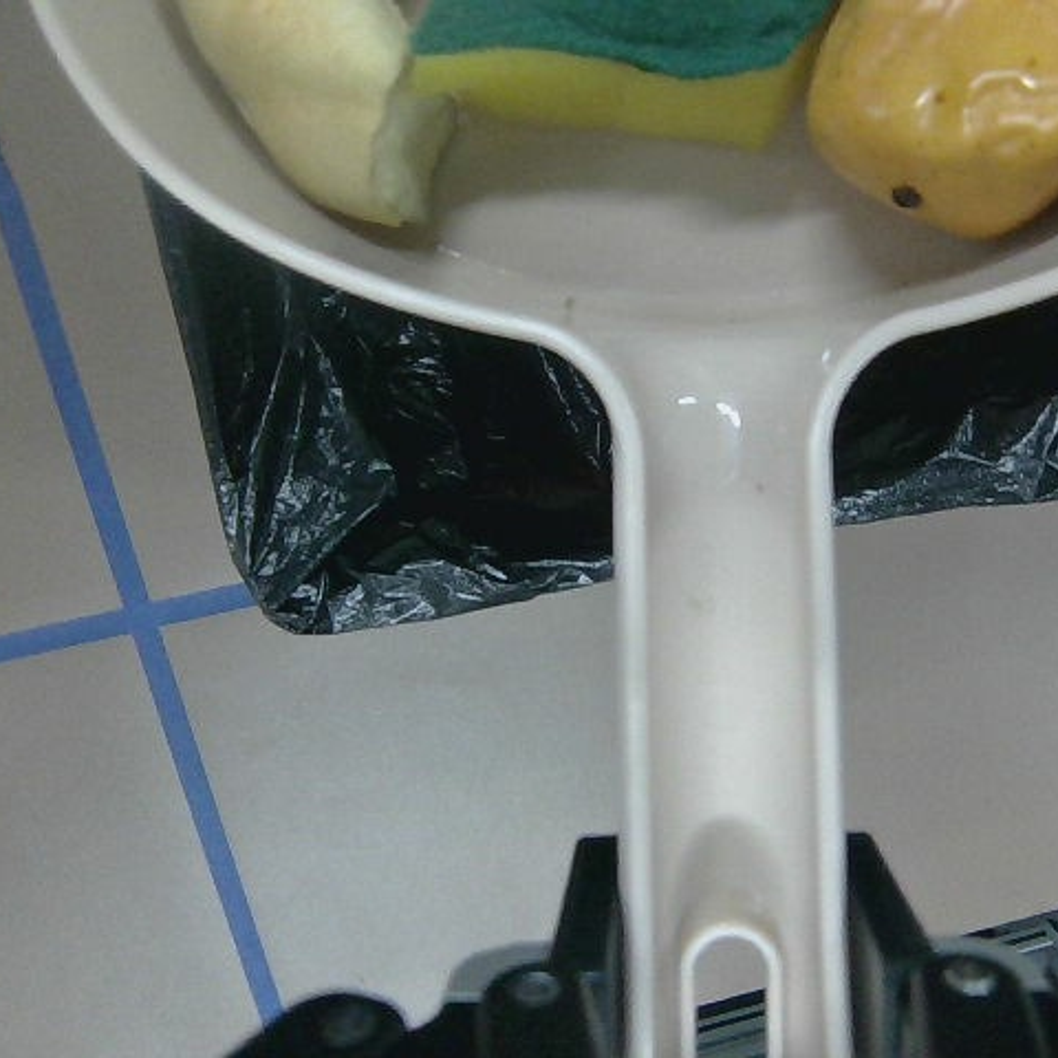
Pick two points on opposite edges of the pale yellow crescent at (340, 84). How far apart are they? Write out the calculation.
True span ≈ 3.5 cm
Edges: (259, 139), (409, 39)
Span in pixels = √((409 - 259)² + (139 - 39)²) = 180 px
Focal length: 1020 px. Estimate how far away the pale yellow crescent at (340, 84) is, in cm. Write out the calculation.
Distance from the camera = focal length × true span / span in pixels = 1020 × 3.5 / 180 = 19.8 cm
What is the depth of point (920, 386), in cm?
29.9
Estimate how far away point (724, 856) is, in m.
0.139
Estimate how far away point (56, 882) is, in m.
0.403
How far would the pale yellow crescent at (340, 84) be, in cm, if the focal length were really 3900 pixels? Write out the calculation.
Distance from the camera = focal length × true span / span in pixels = 3900 × 3.5 / 180 = 75.8 cm
